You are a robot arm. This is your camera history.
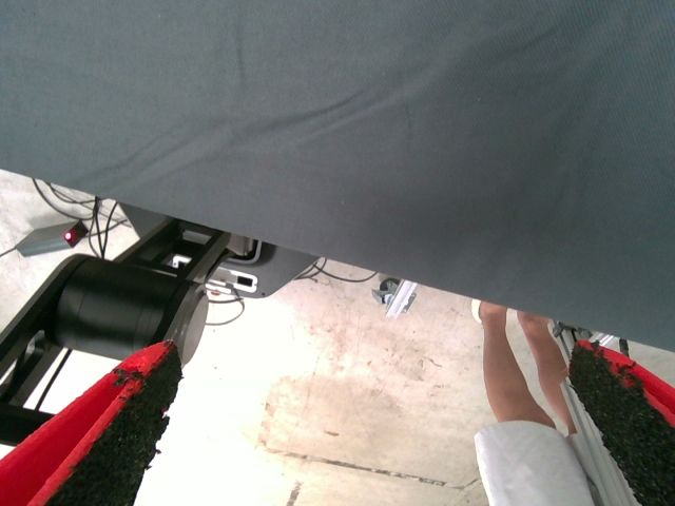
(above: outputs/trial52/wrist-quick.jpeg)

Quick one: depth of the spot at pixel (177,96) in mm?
~180 mm

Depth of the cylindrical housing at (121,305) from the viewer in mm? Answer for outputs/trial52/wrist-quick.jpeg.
~457 mm

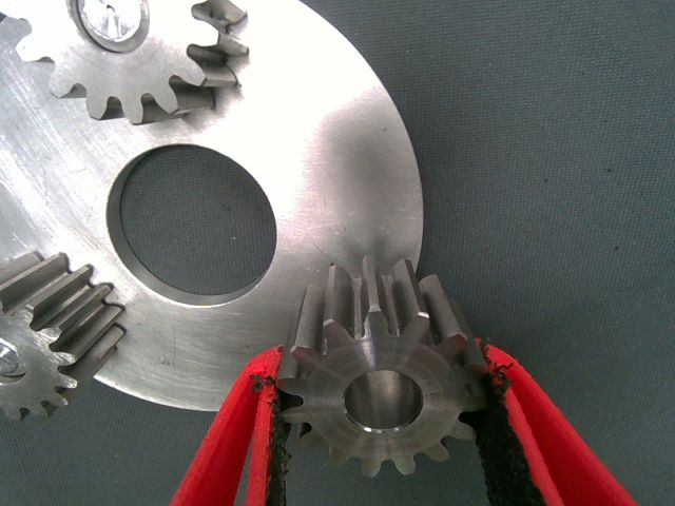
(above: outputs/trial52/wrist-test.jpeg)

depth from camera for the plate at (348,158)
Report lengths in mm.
~109 mm

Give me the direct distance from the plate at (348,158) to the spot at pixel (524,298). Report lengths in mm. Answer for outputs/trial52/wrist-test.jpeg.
~74 mm

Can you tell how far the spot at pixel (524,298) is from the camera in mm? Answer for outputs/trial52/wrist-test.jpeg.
~132 mm

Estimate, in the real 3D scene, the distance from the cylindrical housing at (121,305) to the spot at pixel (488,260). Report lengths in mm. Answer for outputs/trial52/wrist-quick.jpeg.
~407 mm

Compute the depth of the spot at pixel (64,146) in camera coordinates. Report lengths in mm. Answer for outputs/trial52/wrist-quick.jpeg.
~201 mm

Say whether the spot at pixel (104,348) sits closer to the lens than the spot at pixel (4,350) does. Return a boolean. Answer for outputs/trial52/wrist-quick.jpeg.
false

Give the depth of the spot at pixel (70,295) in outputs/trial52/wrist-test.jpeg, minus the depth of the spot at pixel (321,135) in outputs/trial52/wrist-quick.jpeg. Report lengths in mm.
-74 mm

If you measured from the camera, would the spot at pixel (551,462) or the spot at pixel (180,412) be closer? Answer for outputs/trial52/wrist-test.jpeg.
the spot at pixel (551,462)

